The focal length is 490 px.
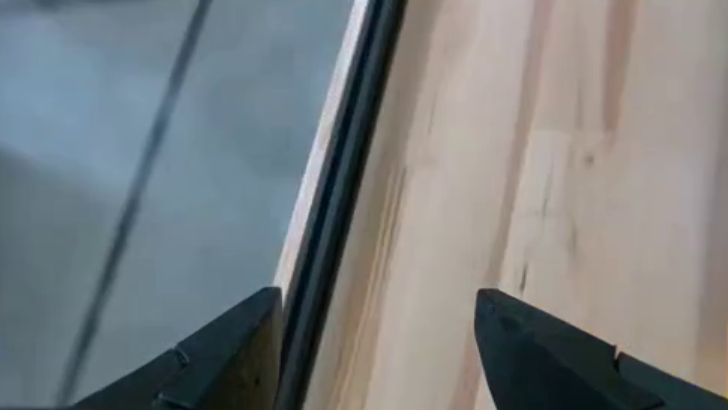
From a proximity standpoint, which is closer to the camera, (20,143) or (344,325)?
(344,325)

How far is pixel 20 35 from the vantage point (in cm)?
229.6

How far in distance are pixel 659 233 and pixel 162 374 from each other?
0.241 metres

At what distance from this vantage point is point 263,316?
86mm

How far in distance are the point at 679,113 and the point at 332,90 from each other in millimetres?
201

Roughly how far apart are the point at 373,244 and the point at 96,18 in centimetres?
228.1

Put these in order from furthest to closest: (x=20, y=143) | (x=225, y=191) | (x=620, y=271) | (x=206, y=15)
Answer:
(x=20, y=143) → (x=206, y=15) → (x=225, y=191) → (x=620, y=271)

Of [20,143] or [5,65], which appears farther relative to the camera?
[5,65]

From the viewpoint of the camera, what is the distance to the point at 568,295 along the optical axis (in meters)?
0.242

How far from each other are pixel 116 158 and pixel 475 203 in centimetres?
175.7

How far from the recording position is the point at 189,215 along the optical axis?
4.940 ft

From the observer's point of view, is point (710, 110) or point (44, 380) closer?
point (710, 110)

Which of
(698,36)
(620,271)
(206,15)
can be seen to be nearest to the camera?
(620,271)

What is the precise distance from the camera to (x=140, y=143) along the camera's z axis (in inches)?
67.31

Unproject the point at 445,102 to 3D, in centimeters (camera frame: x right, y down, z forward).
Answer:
(5.0, -6.3, 30.8)

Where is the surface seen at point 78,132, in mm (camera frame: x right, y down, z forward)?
(-1124, -284, 1877)

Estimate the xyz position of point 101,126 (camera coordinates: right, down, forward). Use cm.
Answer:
(-100.8, -29.9, 183.3)

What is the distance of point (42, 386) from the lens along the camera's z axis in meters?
1.532

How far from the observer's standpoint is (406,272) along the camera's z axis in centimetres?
27.9

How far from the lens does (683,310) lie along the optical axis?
0.222 meters

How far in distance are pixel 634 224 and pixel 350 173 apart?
6.10 inches

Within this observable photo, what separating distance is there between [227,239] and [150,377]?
140.8 cm

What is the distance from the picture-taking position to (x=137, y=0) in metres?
1.998
